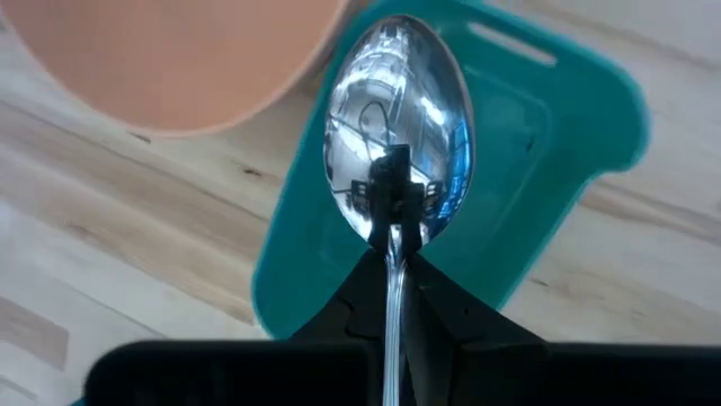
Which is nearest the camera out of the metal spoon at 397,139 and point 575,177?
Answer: The metal spoon at 397,139
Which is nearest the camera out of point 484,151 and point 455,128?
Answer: Point 455,128
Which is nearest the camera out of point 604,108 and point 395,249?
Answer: Point 395,249
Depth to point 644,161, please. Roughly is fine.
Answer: 0.16 m
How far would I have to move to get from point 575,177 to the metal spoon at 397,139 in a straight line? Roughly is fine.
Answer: 0.09 m
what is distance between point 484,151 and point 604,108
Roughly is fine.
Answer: 0.06 m
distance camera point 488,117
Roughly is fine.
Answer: 0.17 m
